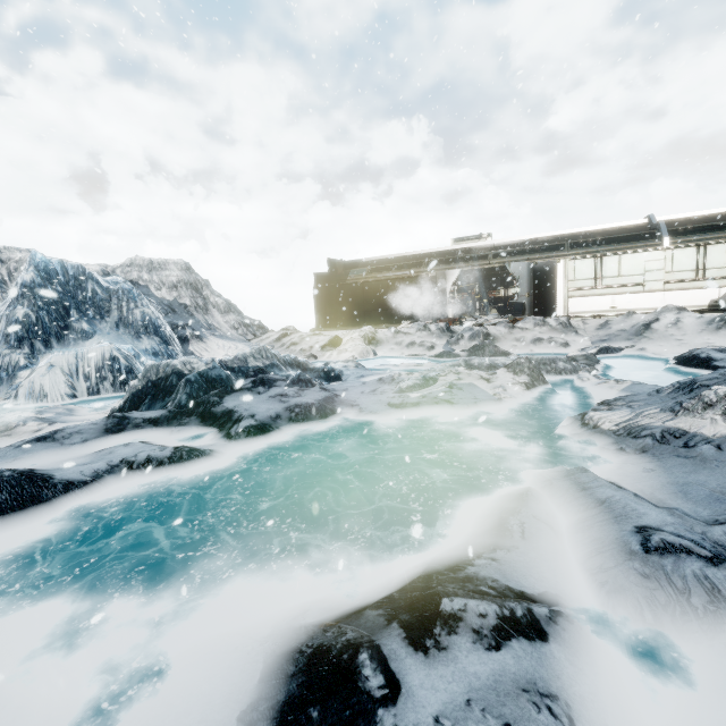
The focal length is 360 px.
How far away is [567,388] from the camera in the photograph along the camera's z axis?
820 cm

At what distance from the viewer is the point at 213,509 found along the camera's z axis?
13.3 ft

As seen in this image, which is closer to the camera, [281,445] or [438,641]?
[438,641]

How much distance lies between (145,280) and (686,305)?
25941 mm

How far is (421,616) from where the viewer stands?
184 cm

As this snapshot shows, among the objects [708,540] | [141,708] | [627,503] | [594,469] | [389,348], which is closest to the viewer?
[141,708]

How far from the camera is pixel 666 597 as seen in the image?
7.07 feet

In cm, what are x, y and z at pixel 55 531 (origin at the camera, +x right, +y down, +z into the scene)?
(-305, 167, 359)

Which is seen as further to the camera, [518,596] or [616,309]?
[616,309]

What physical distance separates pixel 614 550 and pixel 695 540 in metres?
0.52

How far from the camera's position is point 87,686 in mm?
2023

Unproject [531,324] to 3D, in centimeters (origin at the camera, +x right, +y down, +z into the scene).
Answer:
(699, -158, 1507)

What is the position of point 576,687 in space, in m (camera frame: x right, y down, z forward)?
(1.01, 1.54, 1.71)

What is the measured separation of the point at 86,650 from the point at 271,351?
728 centimetres

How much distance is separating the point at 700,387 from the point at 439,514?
391cm

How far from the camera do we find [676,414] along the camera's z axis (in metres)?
4.36

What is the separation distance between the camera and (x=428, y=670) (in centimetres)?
159

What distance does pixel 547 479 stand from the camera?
3678mm

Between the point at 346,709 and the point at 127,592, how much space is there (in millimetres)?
2209

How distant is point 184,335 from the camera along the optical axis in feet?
54.3

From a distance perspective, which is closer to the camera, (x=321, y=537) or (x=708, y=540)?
(x=708, y=540)

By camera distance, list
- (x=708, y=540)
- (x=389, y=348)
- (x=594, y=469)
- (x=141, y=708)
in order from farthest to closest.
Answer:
(x=389, y=348) > (x=594, y=469) > (x=708, y=540) > (x=141, y=708)

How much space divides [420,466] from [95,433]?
532 cm
